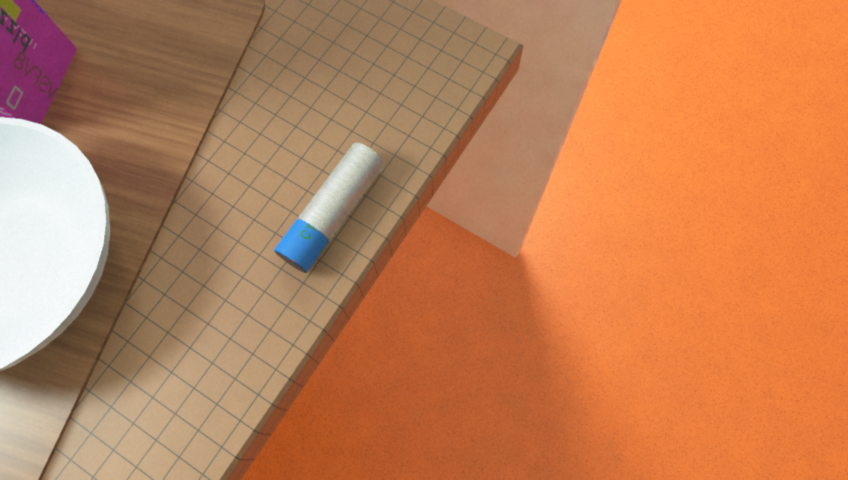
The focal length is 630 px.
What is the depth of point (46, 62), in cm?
31.6
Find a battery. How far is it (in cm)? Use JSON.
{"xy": [329, 207], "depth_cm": 28.7}
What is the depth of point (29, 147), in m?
0.293
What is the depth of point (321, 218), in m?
0.286
